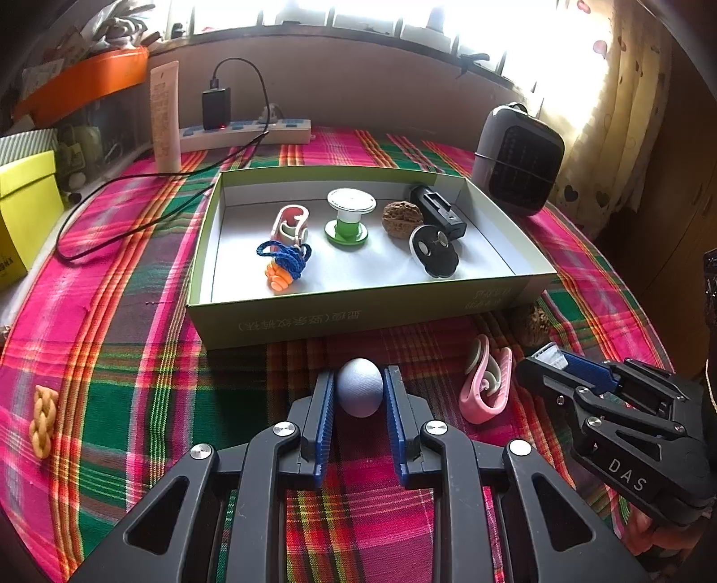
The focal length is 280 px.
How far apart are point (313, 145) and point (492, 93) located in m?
0.492

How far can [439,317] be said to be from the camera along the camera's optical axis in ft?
0.545

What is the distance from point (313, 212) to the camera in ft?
0.728

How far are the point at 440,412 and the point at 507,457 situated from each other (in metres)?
0.067

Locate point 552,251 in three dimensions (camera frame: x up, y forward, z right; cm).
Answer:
(6.4, 27.1, 23.5)

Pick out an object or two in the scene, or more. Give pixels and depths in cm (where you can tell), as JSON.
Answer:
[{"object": "yellow knot charm", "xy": [44, 420]}, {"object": "pale blue egg-shaped ball", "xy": [359, 388], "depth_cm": 10.8}, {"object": "green cardboard box", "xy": [358, 314], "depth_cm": 13.8}, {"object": "cream tube", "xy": [165, 117], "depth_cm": 20.1}, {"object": "green spool", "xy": [350, 215], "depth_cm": 18.4}, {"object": "yellow box", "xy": [24, 215]}]

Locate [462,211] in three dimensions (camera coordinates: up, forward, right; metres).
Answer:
(0.100, 0.272, 0.112)

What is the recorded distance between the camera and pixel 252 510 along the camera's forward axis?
0.047 meters

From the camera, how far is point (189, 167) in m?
0.276

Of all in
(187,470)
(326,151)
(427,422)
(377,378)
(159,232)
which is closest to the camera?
(187,470)

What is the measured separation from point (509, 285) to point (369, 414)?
0.398ft

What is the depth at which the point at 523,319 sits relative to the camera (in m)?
0.158

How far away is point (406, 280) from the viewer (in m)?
0.186

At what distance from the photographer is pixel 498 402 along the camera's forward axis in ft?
0.393

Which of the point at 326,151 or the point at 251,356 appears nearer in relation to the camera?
the point at 251,356

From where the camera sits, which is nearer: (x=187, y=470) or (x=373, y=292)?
(x=187, y=470)

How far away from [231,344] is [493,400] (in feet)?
0.448

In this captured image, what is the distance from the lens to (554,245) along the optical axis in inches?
11.21
